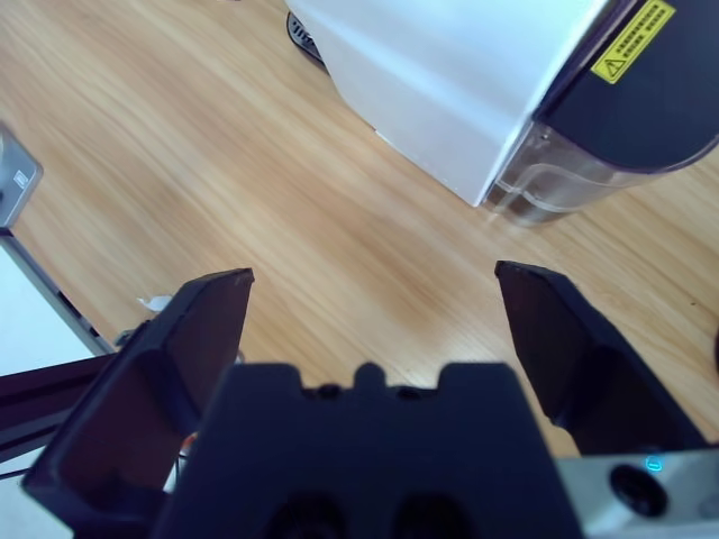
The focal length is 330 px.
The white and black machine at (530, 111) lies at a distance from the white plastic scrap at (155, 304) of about 0.40m.
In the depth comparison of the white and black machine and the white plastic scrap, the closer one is the white and black machine.
